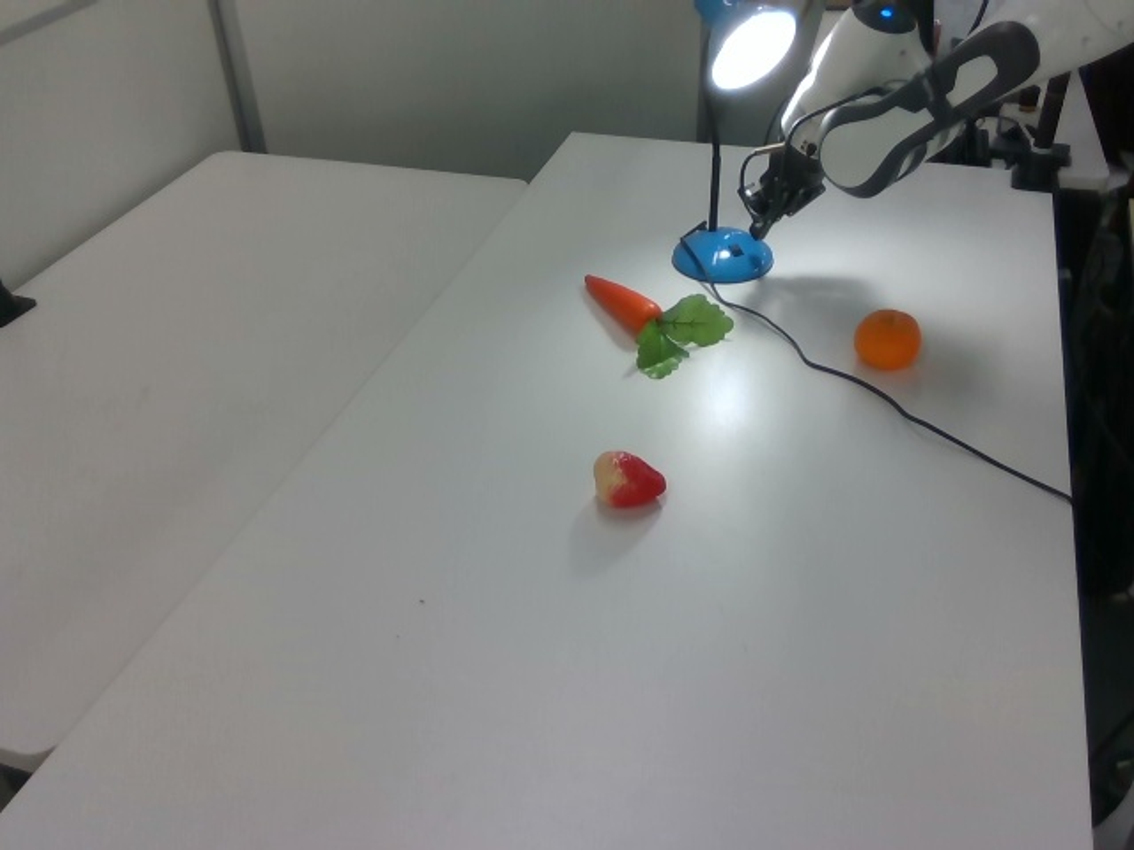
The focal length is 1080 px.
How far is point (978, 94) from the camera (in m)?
1.02
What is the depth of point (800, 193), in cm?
136.4
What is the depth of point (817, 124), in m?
1.23
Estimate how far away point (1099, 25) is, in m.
0.95
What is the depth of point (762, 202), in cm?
139.2
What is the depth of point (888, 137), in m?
1.09
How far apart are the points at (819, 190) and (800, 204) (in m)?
0.03
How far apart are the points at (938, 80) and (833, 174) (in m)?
0.15
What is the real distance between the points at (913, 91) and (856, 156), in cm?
8.6
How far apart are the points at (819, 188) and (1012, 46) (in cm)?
41.8
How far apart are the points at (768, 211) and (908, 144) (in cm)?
31.7
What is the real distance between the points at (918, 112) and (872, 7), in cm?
17.0
